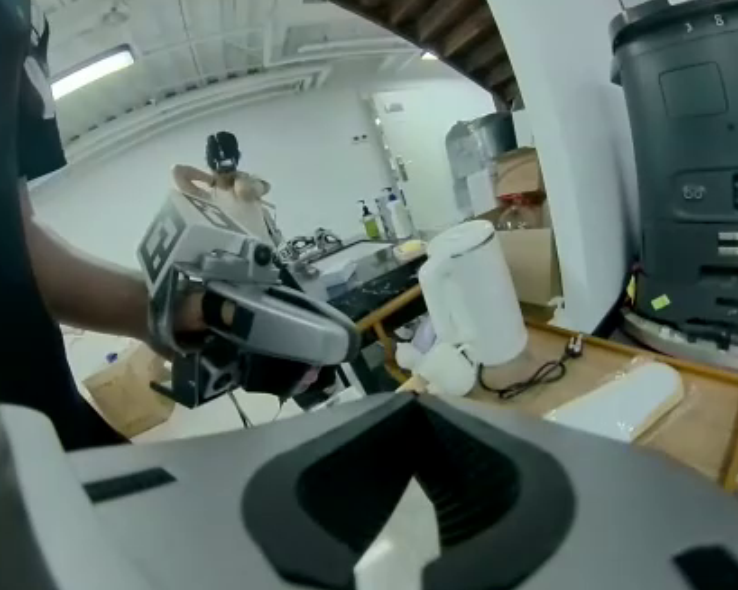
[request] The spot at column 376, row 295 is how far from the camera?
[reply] 65.6 centimetres
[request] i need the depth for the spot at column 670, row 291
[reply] 49.3 centimetres
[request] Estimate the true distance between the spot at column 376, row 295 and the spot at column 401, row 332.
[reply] 11.8 centimetres
